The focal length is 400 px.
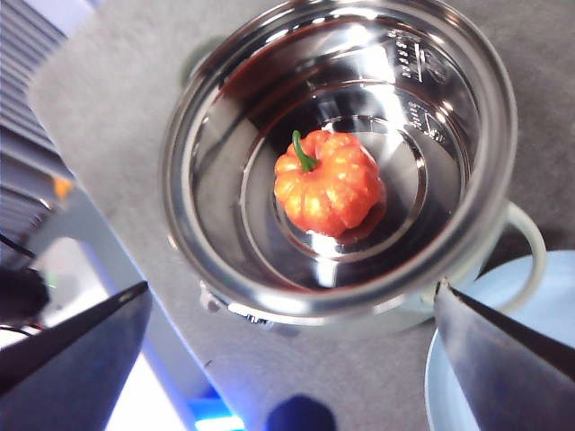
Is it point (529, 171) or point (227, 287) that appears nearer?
point (227, 287)

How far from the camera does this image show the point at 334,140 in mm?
293

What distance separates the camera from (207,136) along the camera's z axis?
0.310 meters

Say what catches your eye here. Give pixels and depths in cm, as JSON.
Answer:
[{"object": "orange pumpkin", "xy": [326, 182], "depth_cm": 28.1}]

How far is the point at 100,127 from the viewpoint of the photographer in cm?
53.1

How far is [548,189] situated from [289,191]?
0.211 meters

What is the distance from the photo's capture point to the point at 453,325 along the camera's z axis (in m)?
0.101

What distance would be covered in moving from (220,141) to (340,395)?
23.1 cm

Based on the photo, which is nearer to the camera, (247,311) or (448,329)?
(448,329)

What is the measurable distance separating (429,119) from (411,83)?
3.1 cm

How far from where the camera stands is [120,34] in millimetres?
576

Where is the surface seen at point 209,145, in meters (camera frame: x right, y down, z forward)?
(-0.066, -0.054, 0.313)

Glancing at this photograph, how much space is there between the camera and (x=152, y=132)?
1.631 feet

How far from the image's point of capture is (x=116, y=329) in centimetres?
9.2

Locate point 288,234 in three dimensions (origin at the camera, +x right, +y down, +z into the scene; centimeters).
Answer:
(-0.5, 1.8, 34.6)

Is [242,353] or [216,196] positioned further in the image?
[242,353]

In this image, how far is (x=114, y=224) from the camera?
0.473 metres

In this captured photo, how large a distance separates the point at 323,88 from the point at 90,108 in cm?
36.9
